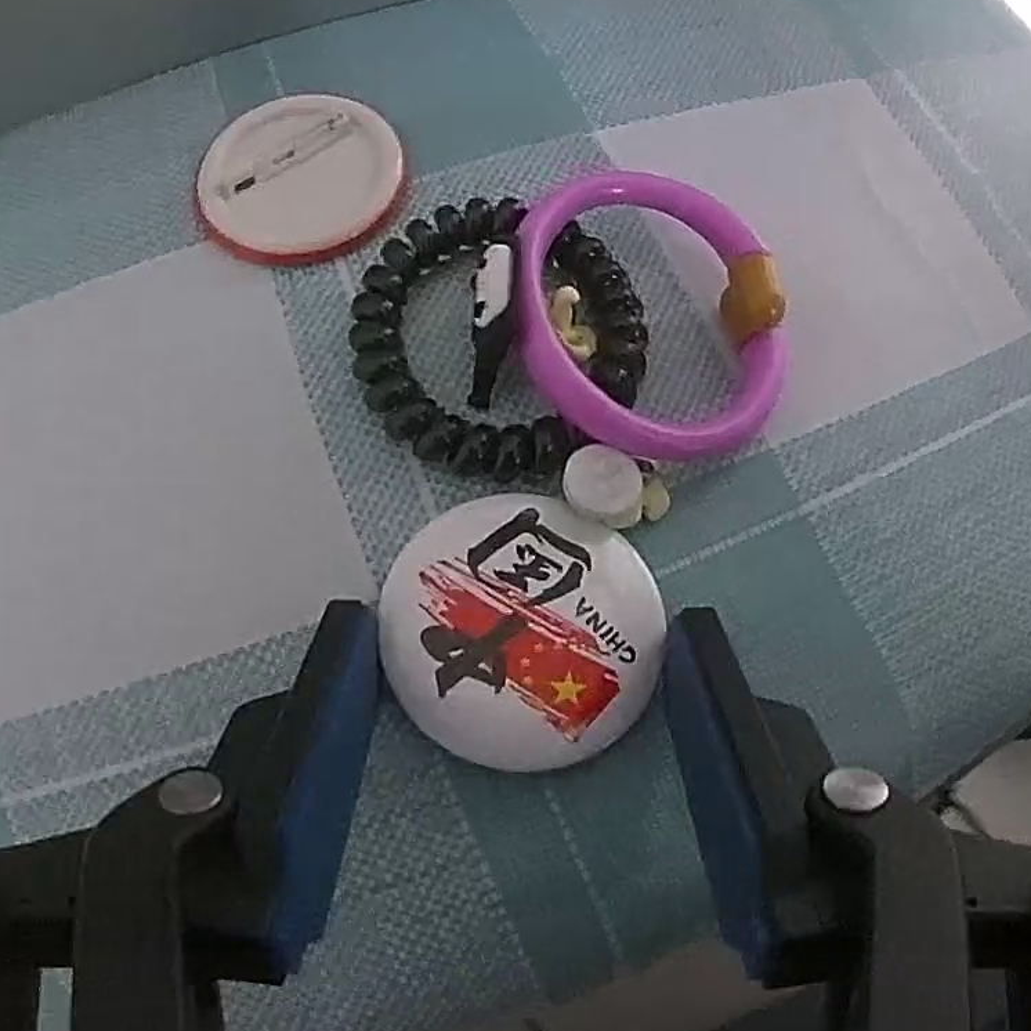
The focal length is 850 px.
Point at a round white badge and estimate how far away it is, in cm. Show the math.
Position in the image: (521, 619)
Edge pixels: (394, 564), (646, 705)
Size in the image = √((646 − 394)² + (705 − 564)²) = 289 px
Real size ≈ 4.2 cm
Depth = focal length × real size / size in the image = 850 × 4.2 / 289 = 12.4 cm
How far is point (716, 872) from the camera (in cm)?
8.2
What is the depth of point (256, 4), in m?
0.163
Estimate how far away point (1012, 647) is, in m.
0.131
